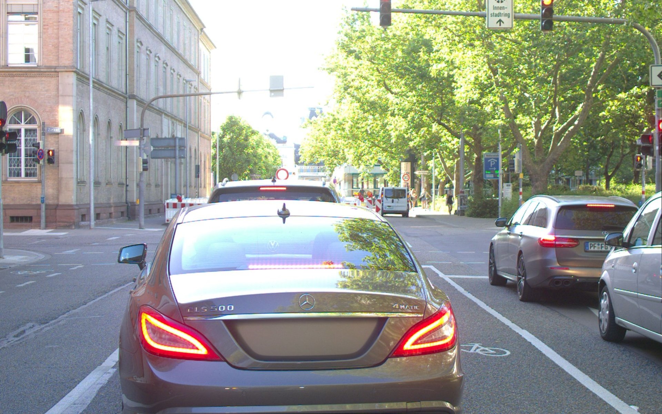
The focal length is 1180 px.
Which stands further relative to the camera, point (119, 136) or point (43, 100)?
point (119, 136)

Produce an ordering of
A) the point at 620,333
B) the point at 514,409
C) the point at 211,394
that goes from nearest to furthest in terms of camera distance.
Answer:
the point at 211,394 < the point at 514,409 < the point at 620,333

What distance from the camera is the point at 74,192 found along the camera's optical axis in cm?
4431

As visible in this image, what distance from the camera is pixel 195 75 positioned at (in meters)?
77.7

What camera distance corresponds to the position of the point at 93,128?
46.9 meters

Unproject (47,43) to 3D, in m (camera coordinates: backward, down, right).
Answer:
(-44.53, -5.97, -10.59)

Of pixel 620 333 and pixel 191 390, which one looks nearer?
pixel 191 390

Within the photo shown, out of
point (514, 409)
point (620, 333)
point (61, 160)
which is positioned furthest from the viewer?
point (61, 160)

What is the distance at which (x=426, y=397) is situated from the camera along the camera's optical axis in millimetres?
5678

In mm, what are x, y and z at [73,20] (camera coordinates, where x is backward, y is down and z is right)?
(-44229, -6757, -9561)

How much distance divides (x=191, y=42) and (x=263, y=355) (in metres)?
71.8

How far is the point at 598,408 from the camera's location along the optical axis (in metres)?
8.38

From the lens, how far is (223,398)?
558 cm

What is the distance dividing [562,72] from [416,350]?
48.8 m

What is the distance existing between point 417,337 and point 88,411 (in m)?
3.29

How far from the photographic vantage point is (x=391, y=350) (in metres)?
5.75

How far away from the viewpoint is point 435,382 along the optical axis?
5.74 metres

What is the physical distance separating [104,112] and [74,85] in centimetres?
444

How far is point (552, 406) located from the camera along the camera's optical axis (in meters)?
8.48

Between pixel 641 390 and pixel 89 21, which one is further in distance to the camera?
pixel 89 21

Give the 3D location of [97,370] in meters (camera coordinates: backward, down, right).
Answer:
(-9.99, 1.41, -1.96)

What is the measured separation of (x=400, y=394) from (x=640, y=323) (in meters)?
5.57

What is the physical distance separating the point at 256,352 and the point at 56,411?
10.8 ft
